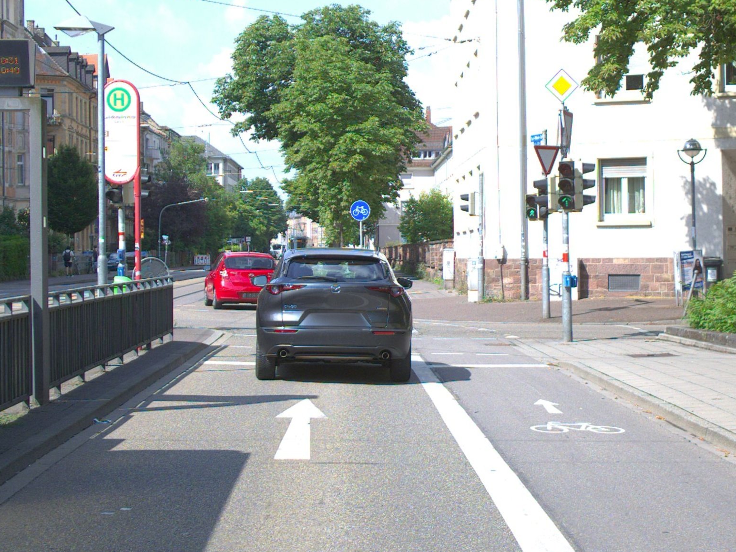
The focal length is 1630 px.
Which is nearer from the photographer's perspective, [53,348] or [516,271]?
[53,348]

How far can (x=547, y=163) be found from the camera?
133ft

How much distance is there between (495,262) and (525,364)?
730 inches

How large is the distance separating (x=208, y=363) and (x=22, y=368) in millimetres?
8149

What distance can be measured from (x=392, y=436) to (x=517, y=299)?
90.2ft

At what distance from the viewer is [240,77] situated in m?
79.0

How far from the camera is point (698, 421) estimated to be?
13.9 m

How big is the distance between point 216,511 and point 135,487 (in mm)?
1196

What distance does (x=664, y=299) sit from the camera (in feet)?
129

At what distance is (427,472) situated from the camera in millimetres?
11169

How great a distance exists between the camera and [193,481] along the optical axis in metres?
10.6

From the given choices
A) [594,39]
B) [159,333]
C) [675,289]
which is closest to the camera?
[159,333]

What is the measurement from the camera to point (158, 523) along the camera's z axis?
902 cm

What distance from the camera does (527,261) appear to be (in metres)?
40.7

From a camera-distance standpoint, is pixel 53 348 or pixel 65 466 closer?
pixel 65 466

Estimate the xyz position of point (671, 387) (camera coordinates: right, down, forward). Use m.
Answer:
(3.18, 1.16, 17.14)

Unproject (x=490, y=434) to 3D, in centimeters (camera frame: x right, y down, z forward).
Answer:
(101, 130, 1350)

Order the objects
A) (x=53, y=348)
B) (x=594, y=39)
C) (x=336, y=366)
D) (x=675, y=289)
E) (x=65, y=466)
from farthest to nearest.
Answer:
(x=675, y=289) > (x=594, y=39) > (x=336, y=366) > (x=53, y=348) > (x=65, y=466)

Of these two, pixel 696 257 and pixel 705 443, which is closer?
pixel 705 443

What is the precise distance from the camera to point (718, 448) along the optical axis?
12884mm

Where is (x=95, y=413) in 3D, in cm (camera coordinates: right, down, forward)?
(-235, 118, 1409)

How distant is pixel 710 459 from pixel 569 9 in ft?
80.8

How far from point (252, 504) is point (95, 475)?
5.69 feet
